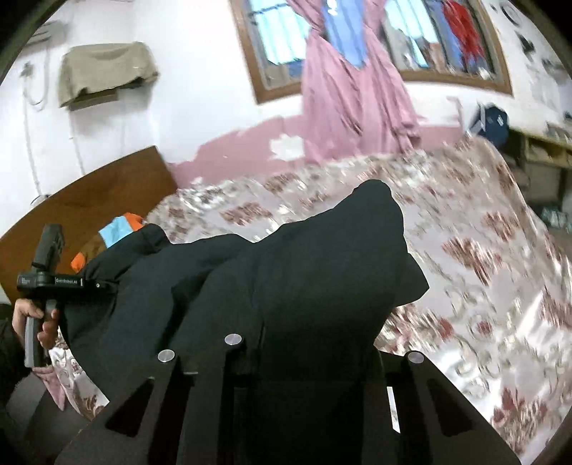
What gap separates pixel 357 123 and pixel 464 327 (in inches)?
43.37

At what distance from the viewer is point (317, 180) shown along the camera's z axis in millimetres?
934

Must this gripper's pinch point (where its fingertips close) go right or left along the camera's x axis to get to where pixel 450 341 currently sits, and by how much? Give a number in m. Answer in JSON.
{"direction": "right", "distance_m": 0.218}

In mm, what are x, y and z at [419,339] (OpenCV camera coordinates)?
(172, 128, 228)

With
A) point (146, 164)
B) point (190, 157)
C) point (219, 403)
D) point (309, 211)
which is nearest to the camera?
point (219, 403)

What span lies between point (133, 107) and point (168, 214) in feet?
3.113

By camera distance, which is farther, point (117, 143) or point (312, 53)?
point (117, 143)

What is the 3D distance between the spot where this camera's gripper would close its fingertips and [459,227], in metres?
0.556

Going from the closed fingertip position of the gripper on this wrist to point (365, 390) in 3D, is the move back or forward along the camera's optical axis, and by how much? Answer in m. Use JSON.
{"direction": "back", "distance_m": 0.077}

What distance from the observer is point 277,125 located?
1197 mm

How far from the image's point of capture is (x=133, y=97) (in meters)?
1.100

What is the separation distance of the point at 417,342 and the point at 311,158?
1171 mm

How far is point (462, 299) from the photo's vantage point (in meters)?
0.260

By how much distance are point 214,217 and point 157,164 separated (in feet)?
3.553

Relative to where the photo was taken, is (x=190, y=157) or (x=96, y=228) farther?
(x=190, y=157)

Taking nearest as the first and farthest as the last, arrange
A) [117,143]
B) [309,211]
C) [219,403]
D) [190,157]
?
[219,403], [309,211], [117,143], [190,157]

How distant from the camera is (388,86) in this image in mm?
853

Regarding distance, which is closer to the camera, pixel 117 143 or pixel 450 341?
pixel 450 341

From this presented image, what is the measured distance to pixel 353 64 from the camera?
0.893 metres

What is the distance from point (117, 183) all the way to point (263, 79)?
1.094 m

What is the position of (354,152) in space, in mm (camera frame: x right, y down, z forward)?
(376, -491, 1125)

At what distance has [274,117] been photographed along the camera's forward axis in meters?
1.173

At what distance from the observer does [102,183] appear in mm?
937

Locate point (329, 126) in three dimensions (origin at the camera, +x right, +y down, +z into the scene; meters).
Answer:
(0.232, -0.624, 1.079)

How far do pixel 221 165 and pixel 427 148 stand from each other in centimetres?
133.5

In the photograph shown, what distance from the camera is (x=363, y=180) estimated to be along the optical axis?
85.5cm

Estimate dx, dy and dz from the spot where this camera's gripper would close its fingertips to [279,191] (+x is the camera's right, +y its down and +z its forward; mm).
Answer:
(-34, -250, 819)
